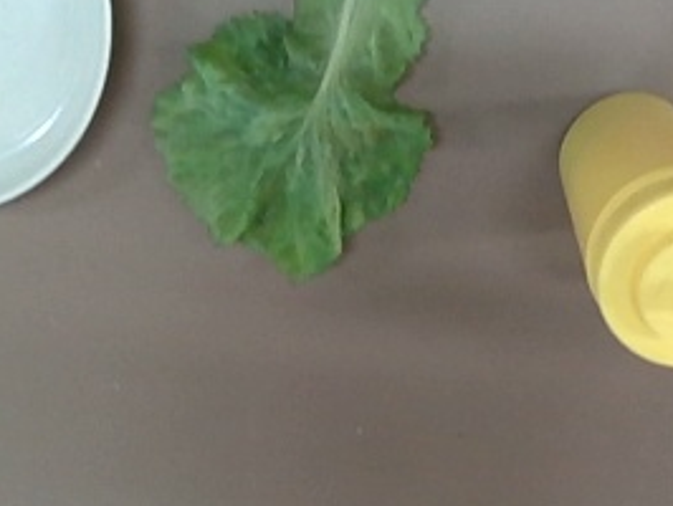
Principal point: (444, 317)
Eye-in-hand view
position of the green lettuce leaf wrt camera, x right, y down, z forward, units inches?
=> -2.8, -3.2, 17.7
